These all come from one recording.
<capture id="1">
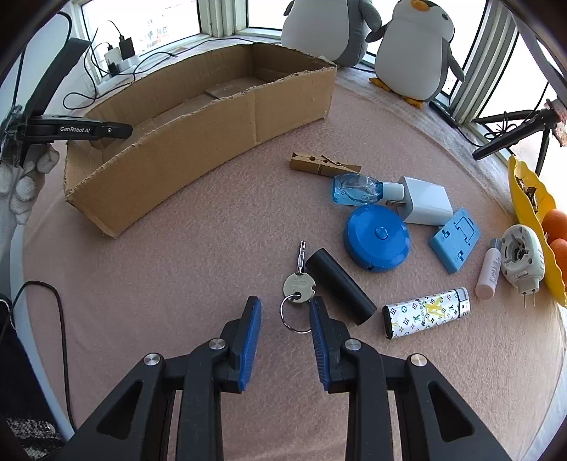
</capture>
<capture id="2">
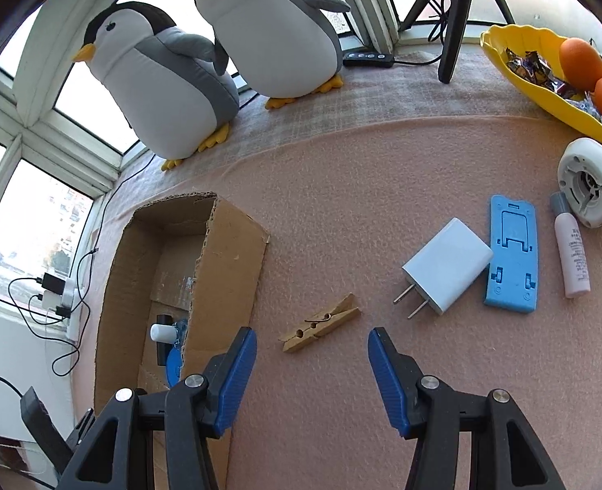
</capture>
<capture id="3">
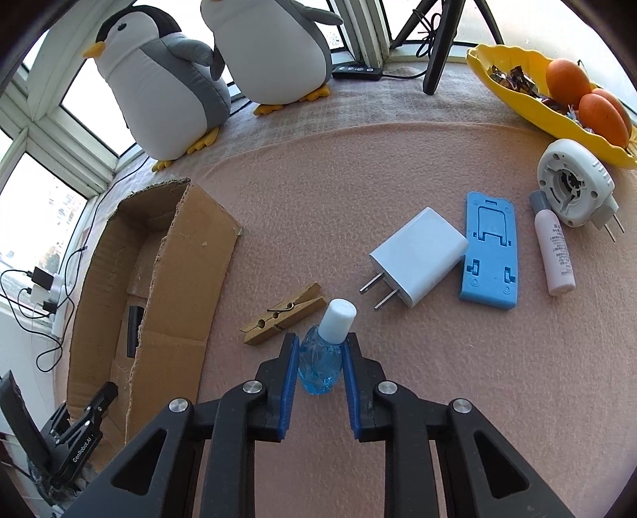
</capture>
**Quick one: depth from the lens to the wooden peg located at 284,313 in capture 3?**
14.4 centimetres

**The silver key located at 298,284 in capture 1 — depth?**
13.6 centimetres

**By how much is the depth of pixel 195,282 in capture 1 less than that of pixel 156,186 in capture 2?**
24.0 centimetres

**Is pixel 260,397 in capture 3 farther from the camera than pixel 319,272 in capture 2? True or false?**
false

